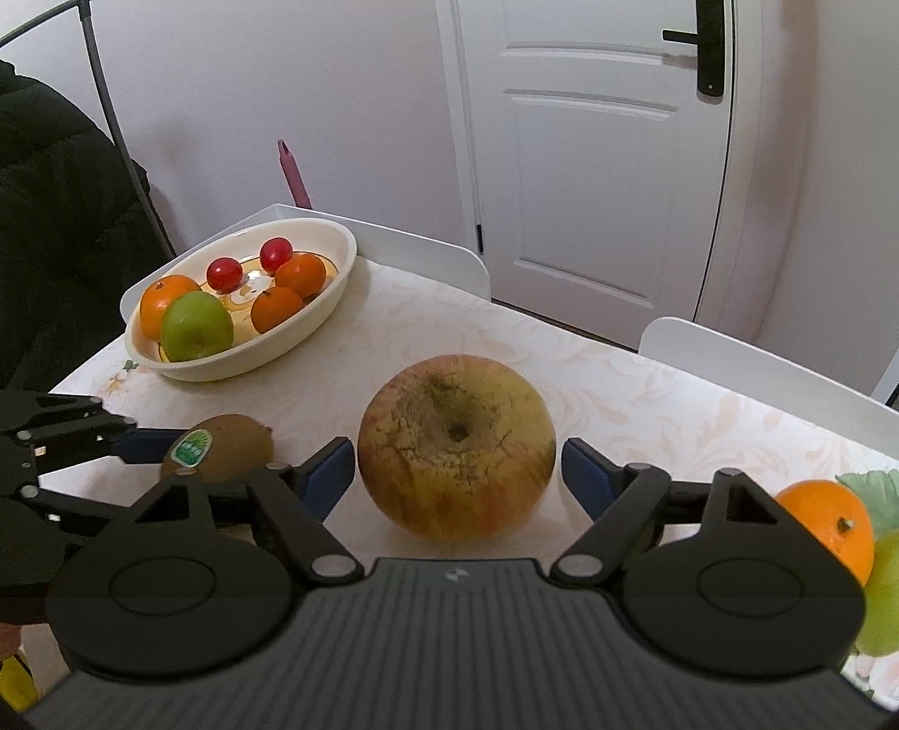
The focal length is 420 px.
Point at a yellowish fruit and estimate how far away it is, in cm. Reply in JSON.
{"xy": [457, 439], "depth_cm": 13.1}
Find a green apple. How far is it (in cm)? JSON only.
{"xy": [198, 328], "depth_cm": 22.2}
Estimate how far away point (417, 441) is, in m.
0.13
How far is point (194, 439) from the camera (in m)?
0.16
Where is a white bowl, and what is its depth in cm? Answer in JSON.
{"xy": [329, 239], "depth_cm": 33.4}
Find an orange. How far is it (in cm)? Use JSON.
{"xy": [167, 290], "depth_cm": 25.9}
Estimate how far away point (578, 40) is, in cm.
79.5
